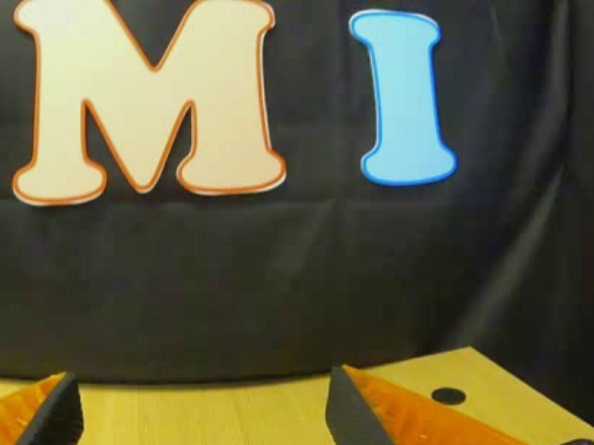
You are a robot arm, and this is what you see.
Looking at this photo, what's the depth of the spot at column 158, row 178?
a) 199.3 centimeters
b) 104.7 centimeters
c) 55.0 centimeters
Answer: c
Of the spot at column 9, row 26 and the spot at column 329, row 137, which one is farther from the camera?
a) the spot at column 9, row 26
b) the spot at column 329, row 137
Answer: b
Roughly how far is the spot at column 327, row 16 from the spot at column 402, row 345 in the actual scene?
a) 58.4 centimeters
b) 187.2 centimeters
c) 104.6 centimeters
Answer: a
Is the spot at column 402, row 345 or the spot at column 327, row 16 the nearer one?
a) the spot at column 327, row 16
b) the spot at column 402, row 345
Answer: a
